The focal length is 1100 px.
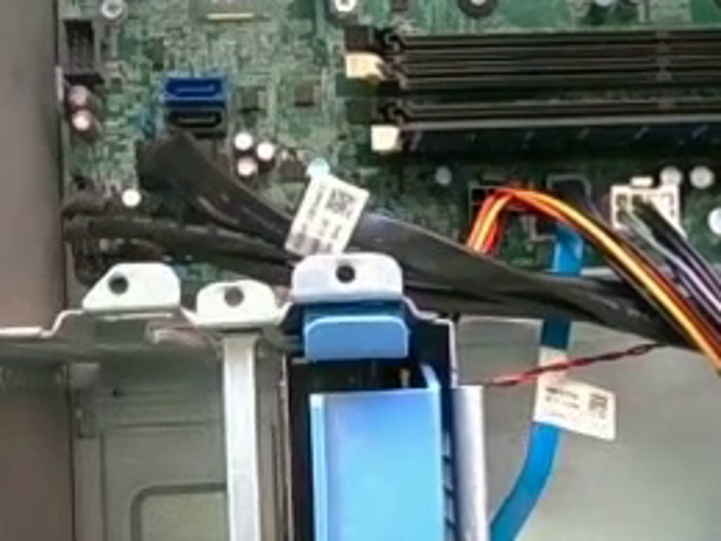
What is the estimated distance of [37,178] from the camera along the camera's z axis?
0.930 feet

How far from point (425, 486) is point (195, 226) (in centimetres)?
12.2

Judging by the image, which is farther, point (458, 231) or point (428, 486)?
point (458, 231)

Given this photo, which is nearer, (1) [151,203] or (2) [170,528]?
(1) [151,203]

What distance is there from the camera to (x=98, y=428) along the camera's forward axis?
325 mm

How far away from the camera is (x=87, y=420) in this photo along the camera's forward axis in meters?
0.33

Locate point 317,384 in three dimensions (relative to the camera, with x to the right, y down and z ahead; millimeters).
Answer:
(-7, 19, 179)

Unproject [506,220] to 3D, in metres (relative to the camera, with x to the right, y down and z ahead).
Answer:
(0.038, -0.013, 0.289)

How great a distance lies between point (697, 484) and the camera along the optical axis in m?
0.33

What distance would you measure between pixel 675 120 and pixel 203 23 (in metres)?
0.14

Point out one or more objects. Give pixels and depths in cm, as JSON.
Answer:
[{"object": "disk", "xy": [381, 531], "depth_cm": 17.3}]

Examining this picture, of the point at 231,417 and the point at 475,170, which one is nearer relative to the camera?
the point at 231,417

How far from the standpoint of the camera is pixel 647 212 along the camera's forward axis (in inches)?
11.46

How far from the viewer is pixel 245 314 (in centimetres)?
17.4

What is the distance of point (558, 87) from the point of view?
31.9 cm

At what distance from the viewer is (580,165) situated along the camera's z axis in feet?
1.04

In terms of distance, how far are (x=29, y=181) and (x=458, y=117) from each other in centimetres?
11.8
